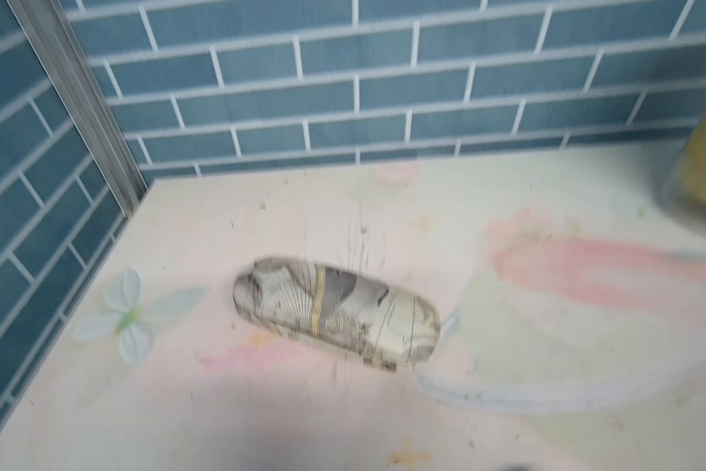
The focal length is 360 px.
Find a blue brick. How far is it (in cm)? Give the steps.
Location: (319, 6)
Endpoints: (152, 29), (351, 3)
Span in the image = √((351 - 152)² + (29 - 3)²) = 201 px
Real span ≈ 21.6 cm
Depth = focal length × real span / span in the image = 360 × 21.6 / 201 = 38.7 cm
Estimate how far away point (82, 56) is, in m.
0.410
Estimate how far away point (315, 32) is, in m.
0.384
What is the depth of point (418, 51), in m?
0.393
